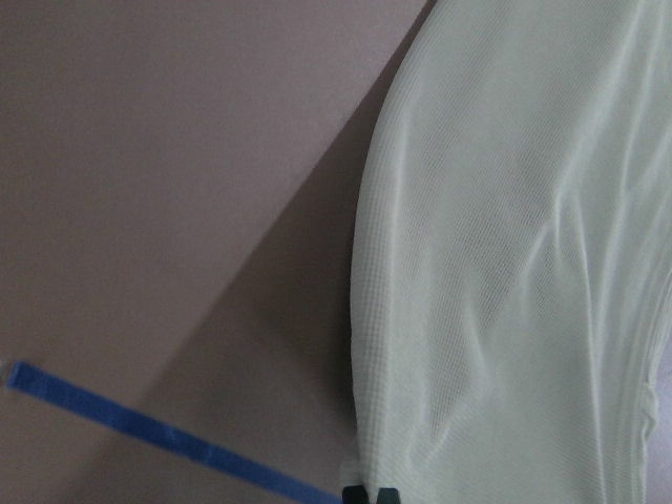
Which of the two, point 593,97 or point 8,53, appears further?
point 593,97

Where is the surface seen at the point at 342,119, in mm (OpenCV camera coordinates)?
(3, -67, 242)

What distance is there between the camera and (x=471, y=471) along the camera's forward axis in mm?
285

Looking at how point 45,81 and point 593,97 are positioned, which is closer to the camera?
point 45,81

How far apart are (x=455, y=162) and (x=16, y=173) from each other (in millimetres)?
213

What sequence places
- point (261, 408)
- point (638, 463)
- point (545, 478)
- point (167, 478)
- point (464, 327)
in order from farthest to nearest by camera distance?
point (638, 463)
point (545, 478)
point (464, 327)
point (261, 408)
point (167, 478)

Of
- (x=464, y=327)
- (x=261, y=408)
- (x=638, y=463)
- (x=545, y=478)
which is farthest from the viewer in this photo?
(x=638, y=463)

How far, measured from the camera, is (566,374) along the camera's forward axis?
342 mm

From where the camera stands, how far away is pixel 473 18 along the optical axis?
0.910 ft

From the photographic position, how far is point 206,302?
8.46 inches

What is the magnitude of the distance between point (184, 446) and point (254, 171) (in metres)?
0.126

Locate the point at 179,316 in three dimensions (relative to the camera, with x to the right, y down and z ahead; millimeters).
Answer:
(-68, 27, 209)

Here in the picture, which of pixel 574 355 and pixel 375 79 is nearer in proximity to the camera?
pixel 375 79

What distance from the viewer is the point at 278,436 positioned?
237mm

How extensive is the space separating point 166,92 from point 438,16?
6.09 inches

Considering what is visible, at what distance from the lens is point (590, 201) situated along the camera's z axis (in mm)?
349

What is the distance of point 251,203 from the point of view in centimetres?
22.2

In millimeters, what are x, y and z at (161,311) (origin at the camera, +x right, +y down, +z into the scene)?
(-74, 24, 206)

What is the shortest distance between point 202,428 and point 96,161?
0.122 meters

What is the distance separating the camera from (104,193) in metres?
0.192

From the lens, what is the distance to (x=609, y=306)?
374 millimetres

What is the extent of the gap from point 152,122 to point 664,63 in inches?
15.57

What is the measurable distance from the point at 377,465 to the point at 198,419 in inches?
3.42
